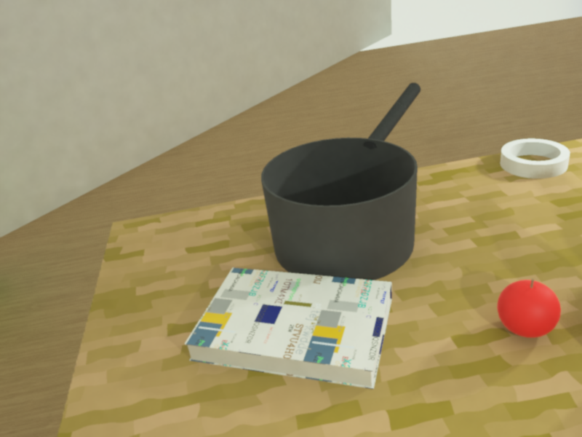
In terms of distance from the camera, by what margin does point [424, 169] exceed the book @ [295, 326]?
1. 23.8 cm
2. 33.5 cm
2
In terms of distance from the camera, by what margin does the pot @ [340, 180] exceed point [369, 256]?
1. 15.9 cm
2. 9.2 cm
1
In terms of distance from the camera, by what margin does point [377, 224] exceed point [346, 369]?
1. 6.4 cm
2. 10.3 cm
2
